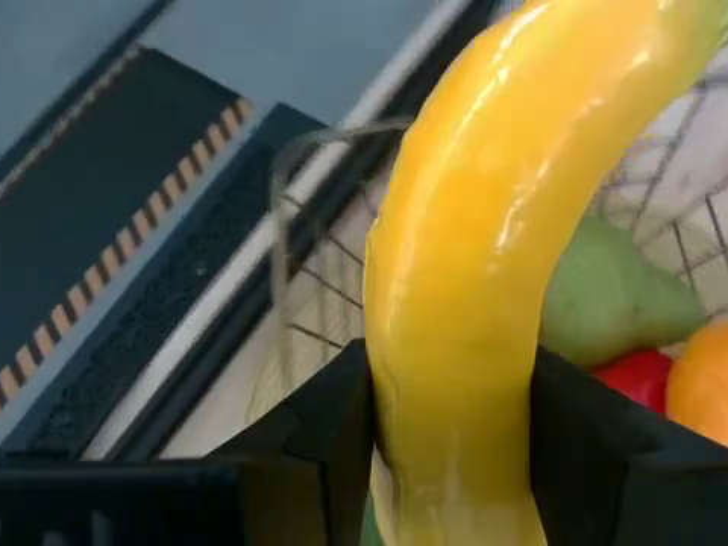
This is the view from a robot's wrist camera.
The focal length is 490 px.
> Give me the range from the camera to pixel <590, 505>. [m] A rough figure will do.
I'd say 0.07 m.
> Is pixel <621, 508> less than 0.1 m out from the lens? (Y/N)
Y
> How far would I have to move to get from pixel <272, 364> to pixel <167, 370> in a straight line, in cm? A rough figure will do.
7 cm
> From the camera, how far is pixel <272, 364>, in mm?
Around 323 mm.
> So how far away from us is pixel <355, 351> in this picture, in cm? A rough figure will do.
Estimated at 10 cm.
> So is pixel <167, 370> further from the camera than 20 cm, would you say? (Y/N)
Y
